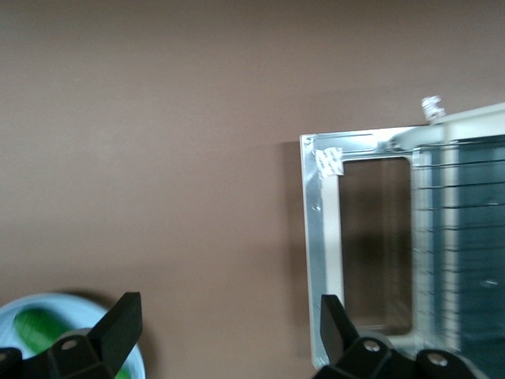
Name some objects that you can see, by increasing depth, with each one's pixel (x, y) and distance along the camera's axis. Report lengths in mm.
1. green cucumber: [39, 328]; 365 mm
2. light blue bowl: [80, 313]; 389 mm

